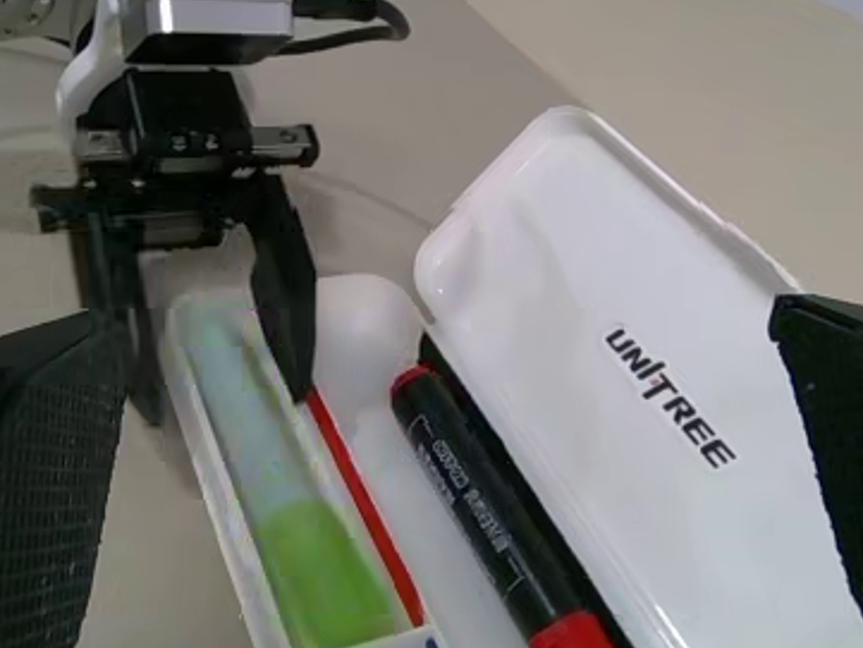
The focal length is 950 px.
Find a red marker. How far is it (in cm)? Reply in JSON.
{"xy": [567, 639], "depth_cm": 24.6}
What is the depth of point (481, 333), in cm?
33.5
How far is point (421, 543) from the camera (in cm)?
27.7
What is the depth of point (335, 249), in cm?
40.2
